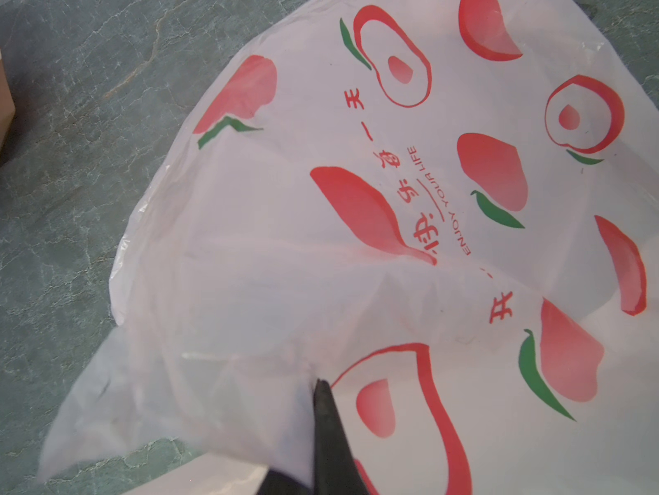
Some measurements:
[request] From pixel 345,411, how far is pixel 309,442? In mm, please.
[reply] 123
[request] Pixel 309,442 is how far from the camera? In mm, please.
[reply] 71
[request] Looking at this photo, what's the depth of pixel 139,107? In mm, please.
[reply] 305
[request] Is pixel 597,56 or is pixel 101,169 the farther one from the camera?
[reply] pixel 101,169
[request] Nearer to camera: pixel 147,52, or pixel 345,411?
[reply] pixel 345,411
